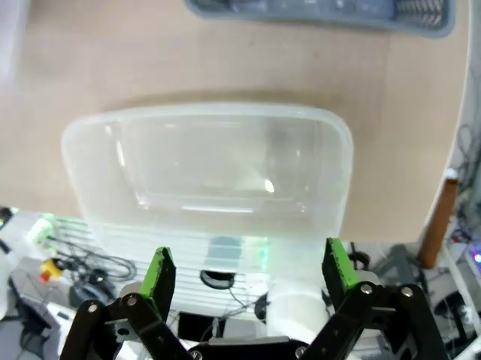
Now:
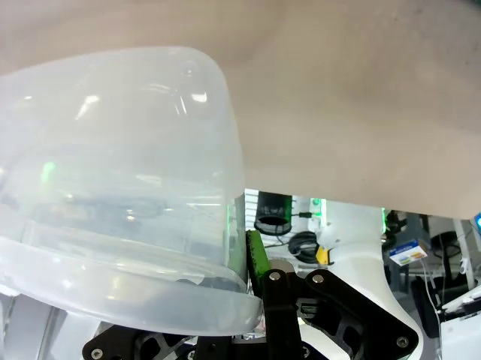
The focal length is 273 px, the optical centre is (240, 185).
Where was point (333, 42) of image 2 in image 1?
[193, 89]
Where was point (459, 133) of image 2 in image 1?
hidden
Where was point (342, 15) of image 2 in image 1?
[193, 68]
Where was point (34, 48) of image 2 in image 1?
[24, 113]
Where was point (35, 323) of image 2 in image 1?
out of view
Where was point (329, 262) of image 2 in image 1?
[266, 303]
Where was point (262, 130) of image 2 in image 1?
[165, 169]
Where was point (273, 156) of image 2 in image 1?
[180, 193]
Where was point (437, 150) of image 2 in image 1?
[324, 165]
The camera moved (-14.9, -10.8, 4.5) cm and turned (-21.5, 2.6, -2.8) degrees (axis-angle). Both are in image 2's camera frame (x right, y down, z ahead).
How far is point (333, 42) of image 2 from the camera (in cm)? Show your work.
Same point in image 1: (193, 89)
Lens distortion: too large to triangulate
Estimated depth ~ 21.4 cm
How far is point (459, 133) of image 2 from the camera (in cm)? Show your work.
Same point in image 1: hidden, so can't triangulate
Estimated depth ~ 25.6 cm
